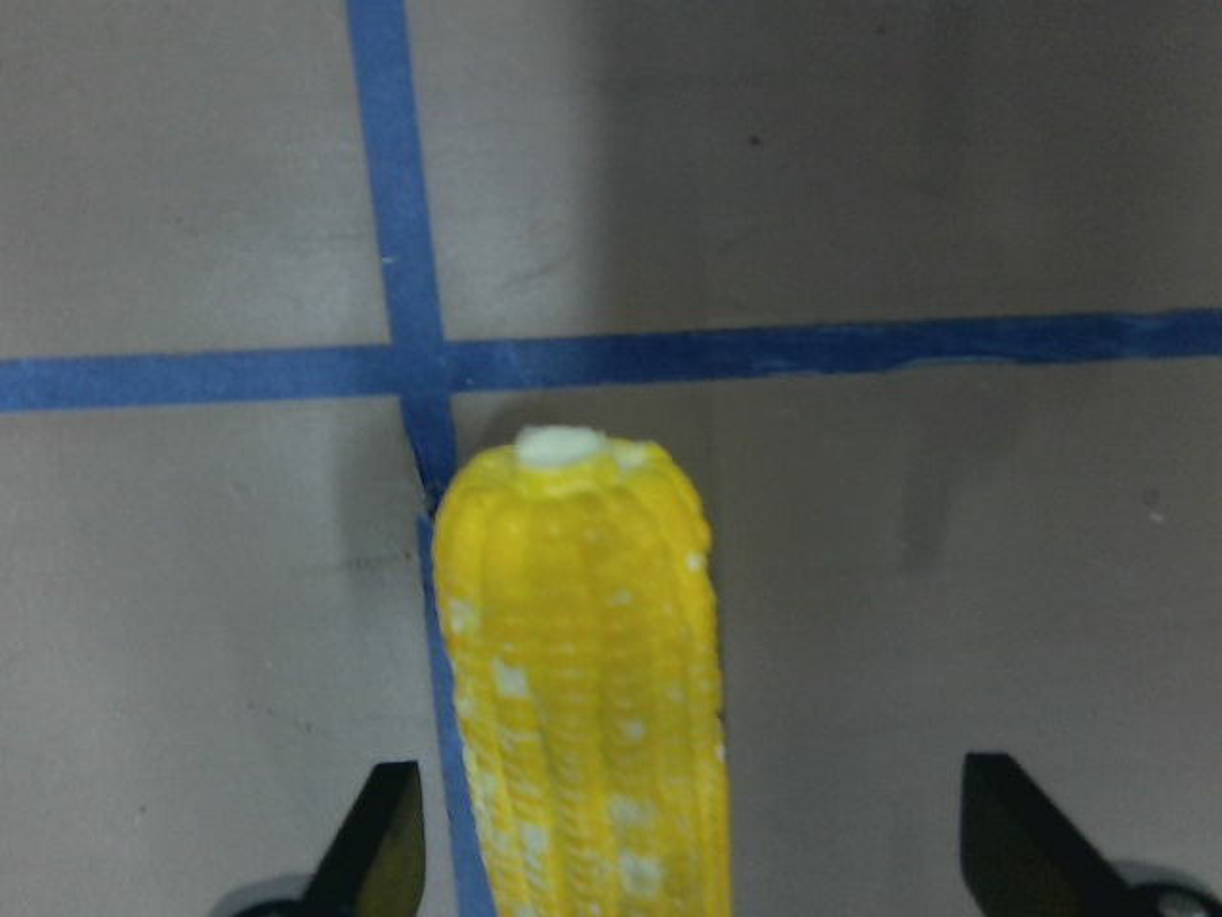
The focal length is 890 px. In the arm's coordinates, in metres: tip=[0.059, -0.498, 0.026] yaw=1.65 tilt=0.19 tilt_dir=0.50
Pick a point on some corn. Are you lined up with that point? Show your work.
Corn: at (583, 669)
Spot straight below the gripper: (684, 779)
Gap right in the picture ≈ -0.018 m
Gap up in the picture ≈ 0.029 m
Picture right, in the arm's axes = (cos(yaw), sin(yaw)) = (cos(1.65), sin(1.65)) = (-0.079, 0.997)
Picture up, in the arm's axes = (-sin(yaw), cos(yaw)) = (-0.997, -0.079)
Move = gap right × picture right + gap up × picture up = -0.018 × (-0.079, 0.997) + 0.029 × (-0.997, -0.079) = (-0.027, -0.020) m
Goal = tip + move = (0.059, -0.498) + (-0.027, -0.020) = (0.032, -0.518) m
Distance to move = √((-0.027)² + (-0.020)²) = 0.034 m
Lined up (within 0.02 m)? 0.034 ≥ 0.02, so no
